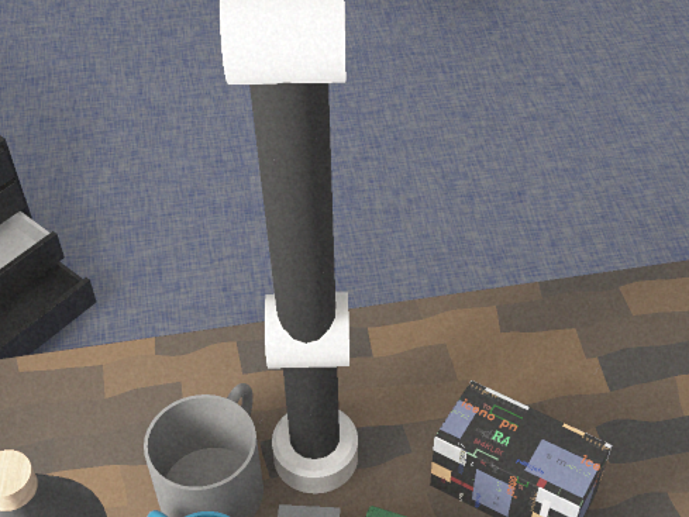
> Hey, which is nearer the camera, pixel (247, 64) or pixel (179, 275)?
Pixel (247, 64).
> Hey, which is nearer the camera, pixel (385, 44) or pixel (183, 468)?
Pixel (183, 468).
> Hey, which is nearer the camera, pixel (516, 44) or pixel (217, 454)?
Pixel (217, 454).
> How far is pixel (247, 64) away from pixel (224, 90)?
7.3 feet.
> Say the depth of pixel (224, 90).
9.0 feet.
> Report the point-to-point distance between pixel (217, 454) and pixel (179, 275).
4.6 feet.
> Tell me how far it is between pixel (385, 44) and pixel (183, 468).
6.7 feet.
